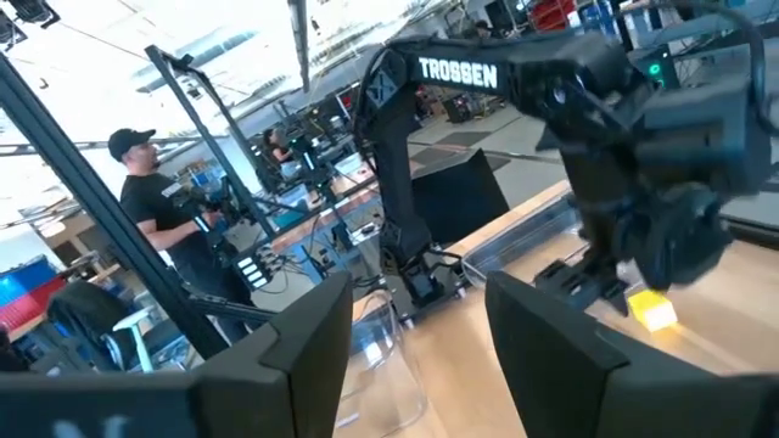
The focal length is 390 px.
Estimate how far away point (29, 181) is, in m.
3.76
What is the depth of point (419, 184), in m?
2.71
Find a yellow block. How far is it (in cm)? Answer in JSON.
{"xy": [650, 304], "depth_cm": 42.8}
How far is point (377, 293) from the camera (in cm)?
81.3
